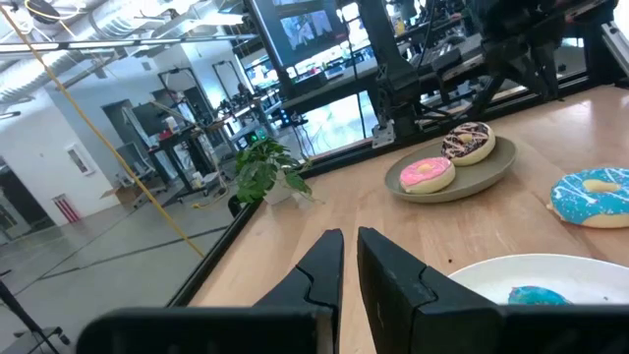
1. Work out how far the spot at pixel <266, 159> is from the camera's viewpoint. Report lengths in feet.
2.2 ft
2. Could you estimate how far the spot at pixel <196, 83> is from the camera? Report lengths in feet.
14.4 ft
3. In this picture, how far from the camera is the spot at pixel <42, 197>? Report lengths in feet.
15.1 ft
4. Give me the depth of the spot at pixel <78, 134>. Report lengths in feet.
15.0 ft
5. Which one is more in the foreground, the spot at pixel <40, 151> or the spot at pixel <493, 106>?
The spot at pixel <493, 106>
